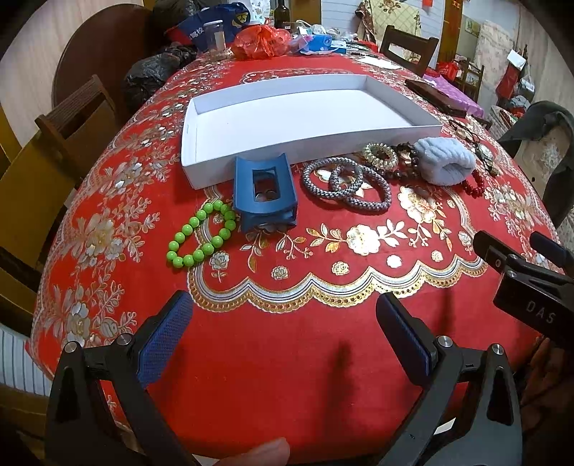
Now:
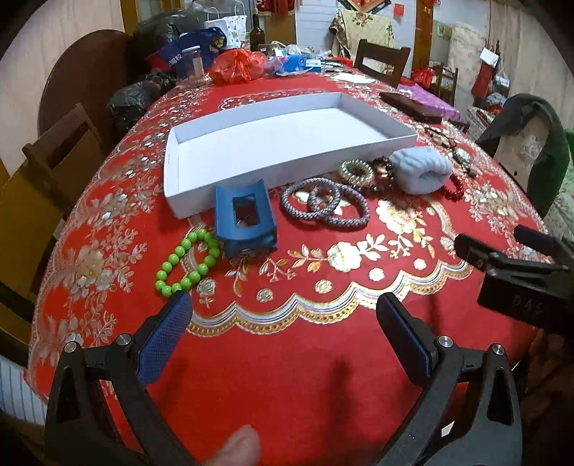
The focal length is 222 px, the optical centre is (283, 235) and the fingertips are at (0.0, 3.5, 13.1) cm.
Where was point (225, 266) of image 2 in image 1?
[241, 239]
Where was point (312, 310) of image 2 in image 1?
[327, 292]
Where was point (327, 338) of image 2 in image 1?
[338, 322]
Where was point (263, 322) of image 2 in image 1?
[275, 300]
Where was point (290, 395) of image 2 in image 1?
[296, 379]
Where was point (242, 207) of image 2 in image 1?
[261, 181]
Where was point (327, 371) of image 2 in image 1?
[336, 357]
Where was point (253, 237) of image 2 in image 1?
[272, 211]
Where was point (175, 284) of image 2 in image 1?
[187, 256]
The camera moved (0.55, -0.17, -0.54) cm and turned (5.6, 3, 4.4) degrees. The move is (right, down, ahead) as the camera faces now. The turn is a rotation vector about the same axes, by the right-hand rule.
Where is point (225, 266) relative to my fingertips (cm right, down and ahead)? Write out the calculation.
Match in image 1: (241, 239)
Lens distortion: small
Corrected for the turn = (241, 239) rotated by (-5.6, -3, -4.4) degrees = (230, 265)
Disparity in x = 230 - 225 = 5 px, too small to triangulate
Estimated depth ≈ 17.9 cm
Right of the camera ≈ -4.8 cm
Down from the camera ≈ 2.6 cm
From the fingertips = (right, down, depth) - fingertips = (-4.8, 2.6, 17.9) - (0.0, 3.5, 13.1) = (-4.8, -0.9, 4.8) cm
Between the fingers? no
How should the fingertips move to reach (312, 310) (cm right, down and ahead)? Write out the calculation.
Match in image 1: (327, 292)
Lens distortion: small
Corrected for the turn = (327, 292) rotated by (-5.6, -3, -4.4) degrees = (321, 312)
Disparity in x = 321 - 312 = 9 px, too small to triangulate
Estimated depth ≈ 15.2 cm
Right of the camera ≈ 2.1 cm
Down from the camera ≈ 5.4 cm
From the fingertips = (right, down, depth) - fingertips = (2.1, 5.4, 15.2) - (0.0, 3.5, 13.1) = (2.1, 1.9, 2.1) cm
Between the fingers? no
